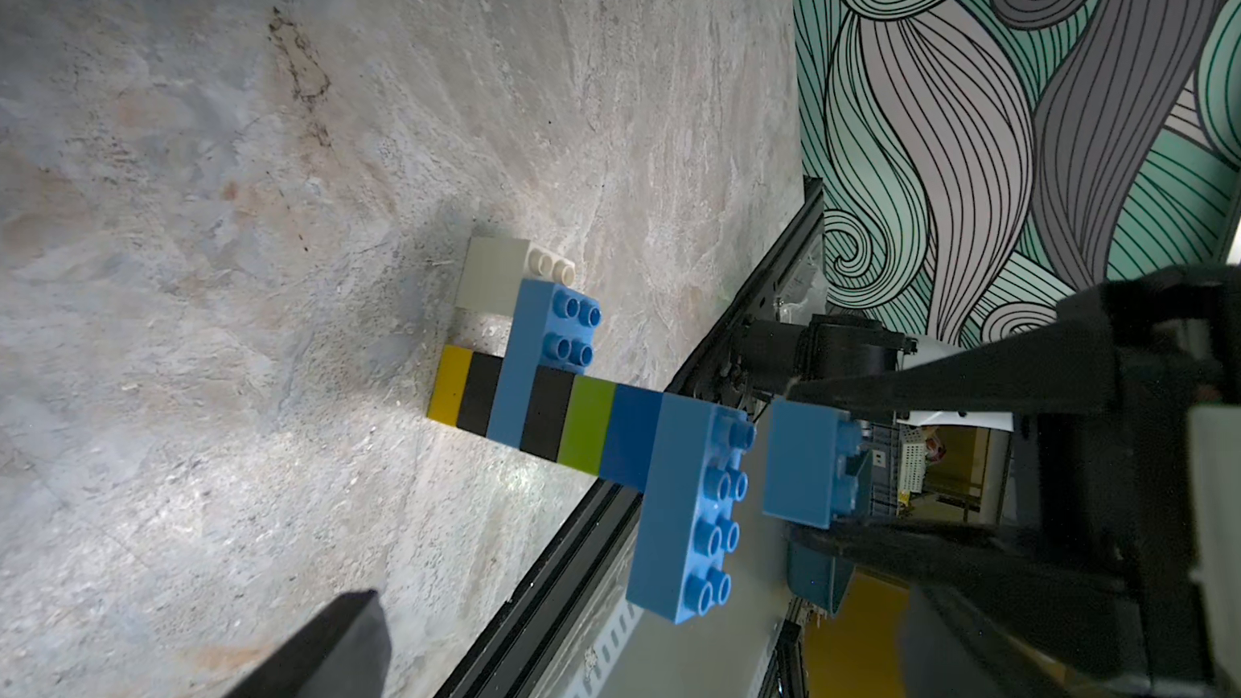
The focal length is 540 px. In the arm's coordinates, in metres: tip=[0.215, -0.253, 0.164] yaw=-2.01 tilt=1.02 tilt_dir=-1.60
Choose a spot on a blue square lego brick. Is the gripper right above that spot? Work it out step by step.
Blue square lego brick: at (803, 465)
Spot straight below the gripper: (251, 433)
Gap right in the image ≈ 0.079 m
Gap up in the image ≈ -0.001 m
Image right, in the arm's axes = (cos(yaw), sin(yaw)) = (cos(-2.01), sin(-2.01)) = (-0.425, -0.905)
Image up, in the arm's axes = (-sin(yaw), cos(yaw)) = (0.905, -0.425)
Move = gap right × image right + gap up × image up = 0.079 × (-0.425, -0.905) + (-0.001) × (0.905, -0.425) = (-0.034, -0.071) m
Target = tip + move = (0.215, -0.253) + (-0.034, -0.071) = (0.181, -0.324) m
Length of the move = √((-0.034)² + (-0.071)²) = 0.079 m
Lined up (within 0.02 m)? 0.079 ≥ 0.02, so no
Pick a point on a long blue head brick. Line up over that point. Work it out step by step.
Long blue head brick: at (685, 507)
Spot straight below the gripper: (251, 433)
Gap right in the image ≈ 0.068 m
Gap up in the image ≈ -0.017 m
Image right, in the arm's axes = (cos(yaw), sin(yaw)) = (cos(-2.01), sin(-2.01)) = (-0.425, -0.905)
Image up, in the arm's axes = (-sin(yaw), cos(yaw)) = (0.905, -0.425)
Move = gap right × image right + gap up × image up = 0.068 × (-0.425, -0.905) + (-0.017) × (0.905, -0.425) = (-0.044, -0.054) m
Target = tip + move = (0.215, -0.253) + (-0.044, -0.054) = (0.171, -0.307) m
Length of the move = √((-0.044)² + (-0.054)²) = 0.070 m
Lined up already (within 0.02 m)? 0.070 ≥ 0.02, so no
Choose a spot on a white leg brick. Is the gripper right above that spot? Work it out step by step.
White leg brick: at (500, 284)
Spot straight below the gripper: (251, 433)
Gap right in the image ≈ 0.090 m
Gap up in the image ≈ 0.041 m
Image right, in the arm's axes = (cos(yaw), sin(yaw)) = (cos(-2.01), sin(-2.01)) = (-0.425, -0.905)
Image up, in the arm's axes = (-sin(yaw), cos(yaw)) = (0.905, -0.425)
Move = gap right × image right + gap up × image up = 0.090 × (-0.425, -0.905) + 0.041 × (0.905, -0.425) = (-0.001, -0.099) m
Target = tip + move = (0.215, -0.253) + (-0.001, -0.099) = (0.214, -0.352) m
Length of the move = √((-0.001)² + (-0.099)²) = 0.099 m
Lined up (within 0.02 m)? 0.099 ≥ 0.02, so no
